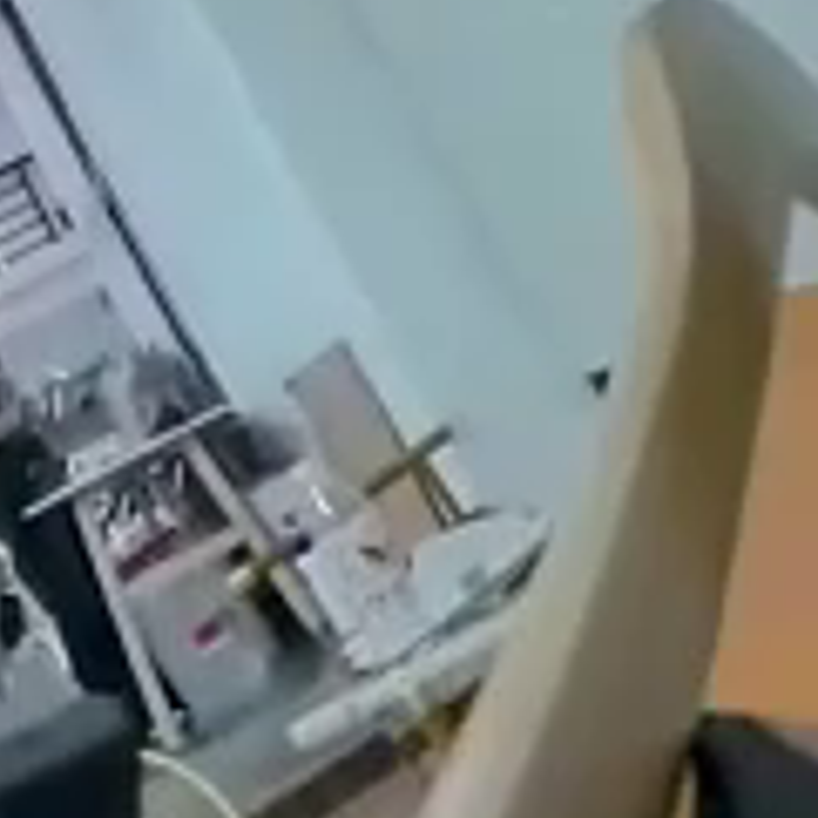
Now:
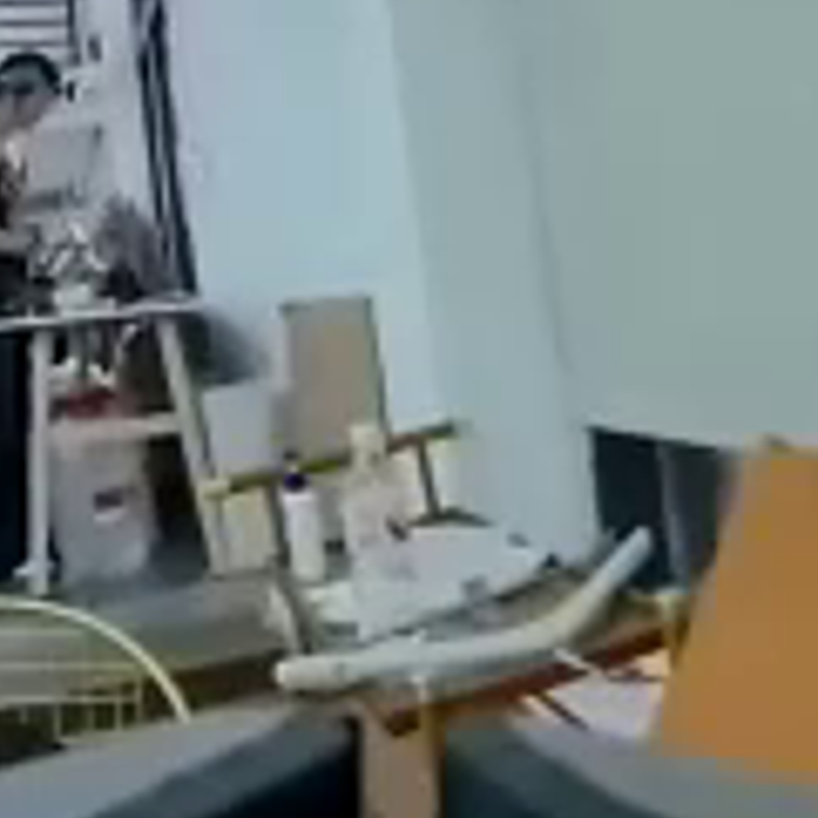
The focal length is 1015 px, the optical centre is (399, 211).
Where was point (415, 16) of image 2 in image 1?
[263, 57]
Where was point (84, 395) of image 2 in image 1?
[150, 543]
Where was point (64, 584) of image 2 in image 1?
[195, 731]
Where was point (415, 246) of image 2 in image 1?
[349, 273]
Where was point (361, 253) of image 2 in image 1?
[321, 301]
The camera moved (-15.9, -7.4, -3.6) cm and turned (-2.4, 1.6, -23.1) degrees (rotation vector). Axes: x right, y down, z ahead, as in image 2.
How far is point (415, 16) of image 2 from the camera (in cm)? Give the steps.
Match in image 1: (263, 57)
Lens distortion: small
With the camera's turn undone = (263, 57) rotated by (2.4, -1.6, 23.1) degrees = (314, -34)
Disparity in x = 314 - 415 = -101 px
Pixels from centre = 314 - 399 = -85 px
Depth = (focal length * move right - pixels from centre * move ahead) / disparity = (1015 * (-15.9) - (-85) * (-3.6)) / (-101) = (-16138.5 - 306) / (-101) = -16444.5 / (-101) = 162.8 cm
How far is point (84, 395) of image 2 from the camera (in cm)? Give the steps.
Match in image 1: (150, 543)
Lens distortion: too large to triangulate
Estimated depth ~ 283.9 cm
